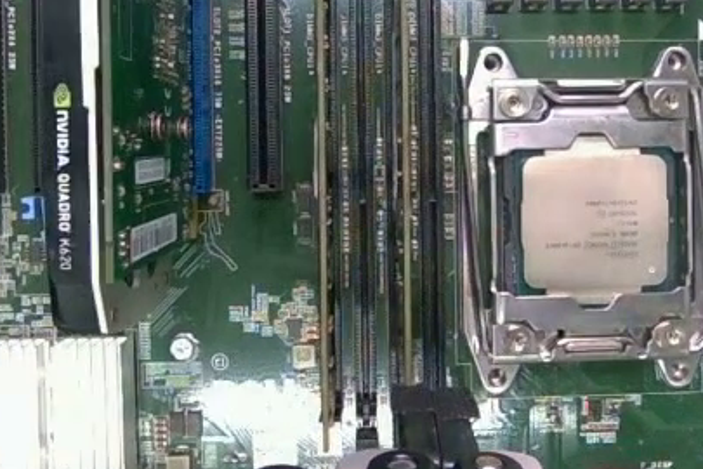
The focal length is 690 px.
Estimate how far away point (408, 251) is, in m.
0.204
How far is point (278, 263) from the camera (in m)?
0.204
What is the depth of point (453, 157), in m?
0.205
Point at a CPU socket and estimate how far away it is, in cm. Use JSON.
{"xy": [591, 223], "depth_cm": 20.0}
